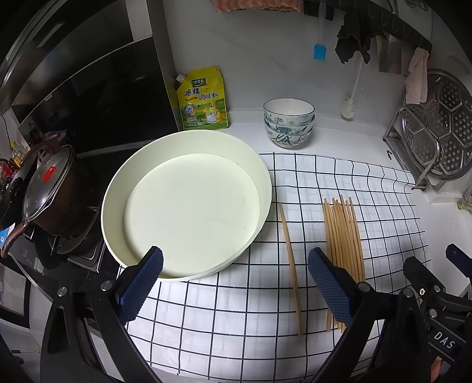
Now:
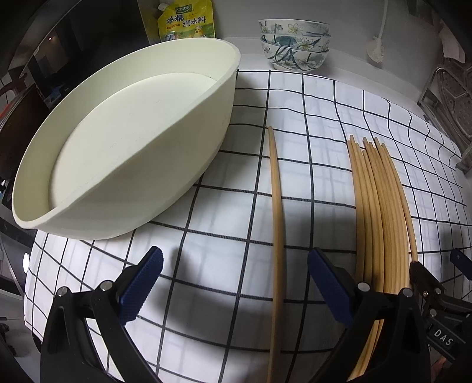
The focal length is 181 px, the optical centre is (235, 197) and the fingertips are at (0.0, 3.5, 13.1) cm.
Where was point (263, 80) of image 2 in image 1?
[270, 162]
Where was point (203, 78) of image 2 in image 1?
[232, 164]
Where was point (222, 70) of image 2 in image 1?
[247, 162]
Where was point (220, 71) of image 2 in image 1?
[244, 161]
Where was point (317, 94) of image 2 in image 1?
[304, 169]
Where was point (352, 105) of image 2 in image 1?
[327, 171]
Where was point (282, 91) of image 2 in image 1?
[283, 171]
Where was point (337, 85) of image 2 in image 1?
[317, 159]
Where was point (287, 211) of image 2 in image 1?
[293, 248]
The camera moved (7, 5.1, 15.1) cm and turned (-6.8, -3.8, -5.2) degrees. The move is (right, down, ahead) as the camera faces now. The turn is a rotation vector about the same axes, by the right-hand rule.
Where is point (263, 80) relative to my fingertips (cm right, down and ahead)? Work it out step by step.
In image 1: (270, 162)
Lens distortion: too large to triangulate
Depth by eye ≈ 21.1 cm
Right of the camera ≈ 3.9 cm
Down from the camera ≈ -16.3 cm
From the fingertips = (right, down, depth) - fingertips = (3.9, -16.3, 21.1) - (0.0, 3.5, 13.1) = (3.9, -19.8, 8.0) cm
Would closing now pinch that exact spot? no
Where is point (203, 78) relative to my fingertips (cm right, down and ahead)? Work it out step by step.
In image 1: (232, 164)
Lens distortion: too large to triangulate
Depth by eye ≈ 20.1 cm
Right of the camera ≈ -4.3 cm
Down from the camera ≈ -16.0 cm
From the fingertips = (right, down, depth) - fingertips = (-4.3, -16.0, 20.1) - (0.0, 3.5, 13.1) = (-4.3, -19.5, 7.0) cm
Would closing now pinch that exact spot? no
